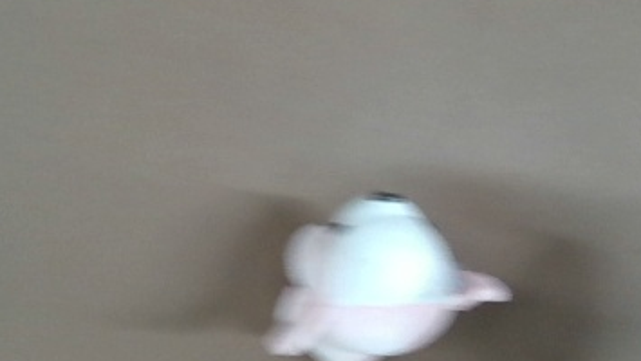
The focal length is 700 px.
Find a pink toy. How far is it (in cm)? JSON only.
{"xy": [378, 291], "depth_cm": 45.7}
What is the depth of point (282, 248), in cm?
60.0
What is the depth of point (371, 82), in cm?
61.9
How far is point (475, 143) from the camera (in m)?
0.652
